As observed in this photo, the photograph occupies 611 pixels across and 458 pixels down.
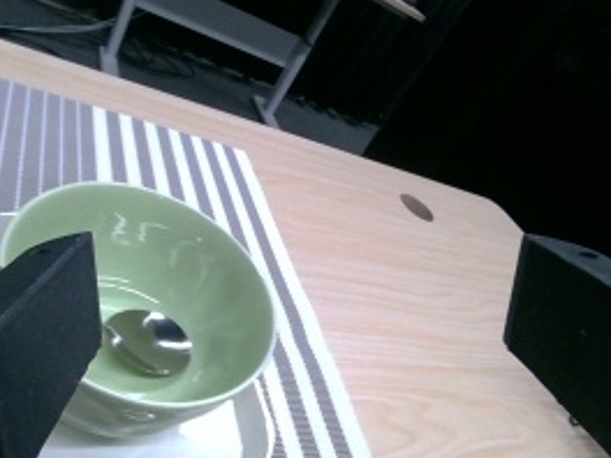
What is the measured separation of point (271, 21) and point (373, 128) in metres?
0.97

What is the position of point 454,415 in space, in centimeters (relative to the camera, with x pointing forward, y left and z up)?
(37.1, -10.6, -13.3)

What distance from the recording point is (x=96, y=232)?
24.3cm

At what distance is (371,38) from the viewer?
2.56 meters

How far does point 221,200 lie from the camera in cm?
41.2

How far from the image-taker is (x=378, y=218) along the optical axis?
548 millimetres

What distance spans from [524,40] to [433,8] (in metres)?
1.02

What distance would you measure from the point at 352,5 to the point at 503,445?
2386 mm

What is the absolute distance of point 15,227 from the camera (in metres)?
0.19

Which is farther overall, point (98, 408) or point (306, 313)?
point (306, 313)

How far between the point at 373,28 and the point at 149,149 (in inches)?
92.98

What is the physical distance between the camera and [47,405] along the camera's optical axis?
0.236 ft

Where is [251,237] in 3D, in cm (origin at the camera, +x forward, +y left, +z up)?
(39.7, 4.4, -0.6)

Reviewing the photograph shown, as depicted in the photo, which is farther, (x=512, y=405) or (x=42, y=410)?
(x=512, y=405)

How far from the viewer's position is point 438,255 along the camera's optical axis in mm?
562

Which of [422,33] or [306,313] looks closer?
[306,313]

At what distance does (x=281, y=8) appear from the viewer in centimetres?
222.6

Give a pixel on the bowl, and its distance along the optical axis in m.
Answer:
(163, 248), 0.265 m
